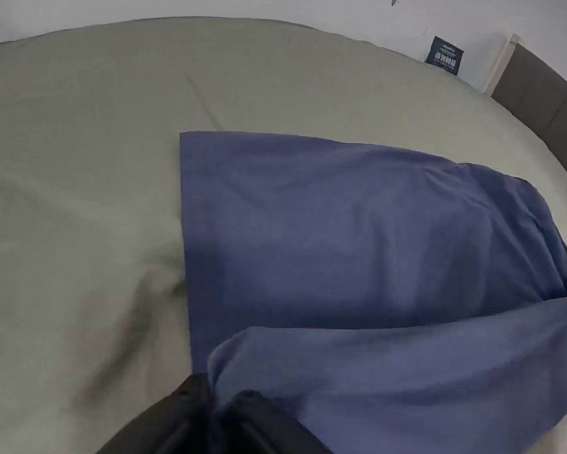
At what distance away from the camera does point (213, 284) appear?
15.9 centimetres

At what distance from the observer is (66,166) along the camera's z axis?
0.184 m

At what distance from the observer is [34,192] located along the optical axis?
0.528 ft

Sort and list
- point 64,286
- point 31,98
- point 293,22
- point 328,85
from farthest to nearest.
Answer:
point 293,22 → point 328,85 → point 31,98 → point 64,286

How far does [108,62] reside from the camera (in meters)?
0.336

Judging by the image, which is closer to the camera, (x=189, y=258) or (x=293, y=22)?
(x=189, y=258)

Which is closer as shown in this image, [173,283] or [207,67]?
[173,283]

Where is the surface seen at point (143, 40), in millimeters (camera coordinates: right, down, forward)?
(-244, -376, 428)

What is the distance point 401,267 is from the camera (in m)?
0.207

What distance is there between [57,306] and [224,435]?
122mm

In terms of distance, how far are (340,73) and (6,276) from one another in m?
0.540

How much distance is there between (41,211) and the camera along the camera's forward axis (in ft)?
0.502

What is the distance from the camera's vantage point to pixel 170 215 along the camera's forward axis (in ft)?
0.587

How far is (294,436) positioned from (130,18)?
96.6 cm

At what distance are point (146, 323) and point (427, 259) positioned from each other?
0.218 m

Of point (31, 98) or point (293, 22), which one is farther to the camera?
point (293, 22)

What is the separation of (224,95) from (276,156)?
5.24 inches

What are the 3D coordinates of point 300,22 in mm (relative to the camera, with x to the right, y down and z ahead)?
(88, -646, 754)

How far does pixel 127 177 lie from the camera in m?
0.191

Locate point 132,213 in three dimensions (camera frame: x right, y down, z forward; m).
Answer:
(-0.102, -0.011, 0.172)

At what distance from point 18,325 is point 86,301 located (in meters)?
0.049

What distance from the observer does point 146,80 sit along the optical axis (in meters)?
0.301

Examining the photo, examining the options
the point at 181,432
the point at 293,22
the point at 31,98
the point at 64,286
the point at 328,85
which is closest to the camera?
the point at 181,432
